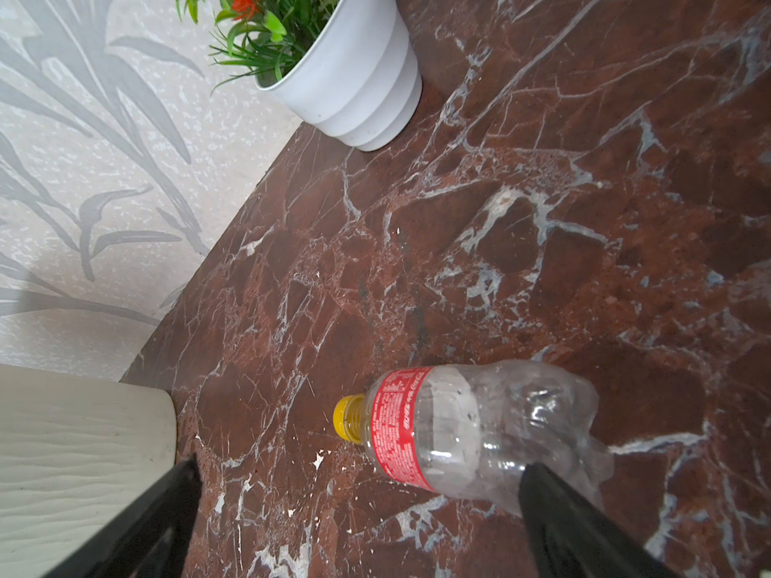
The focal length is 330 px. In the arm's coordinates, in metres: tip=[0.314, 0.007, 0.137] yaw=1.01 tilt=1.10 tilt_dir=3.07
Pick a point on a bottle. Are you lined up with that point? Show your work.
Bottle: pixel (452, 428)
Going straight down, the gripper lands at: (461, 468)
Gap right in the picture ~ -0.001 m
Gap up in the picture ~ 0.015 m
Picture right, in the arm's axes = (cos(yaw), sin(yaw)) = (cos(1.01), sin(1.01)) = (0.532, 0.847)
Picture up, in the arm's axes = (-sin(yaw), cos(yaw)) = (-0.847, 0.532)
Move = gap right * picture right + gap up * picture up = -0.001 * (0.532, 0.847) + 0.015 * (-0.847, 0.532) = (-0.013, 0.007) m
New position = tip + move = (0.314, 0.007) + (-0.013, 0.007) = (0.301, 0.014) m
Length of the move = sqrt((-0.013)**2 + 0.007**2) = 0.015 m
Lined up (within 0.02 m)? 0.015 < 0.02, so yes
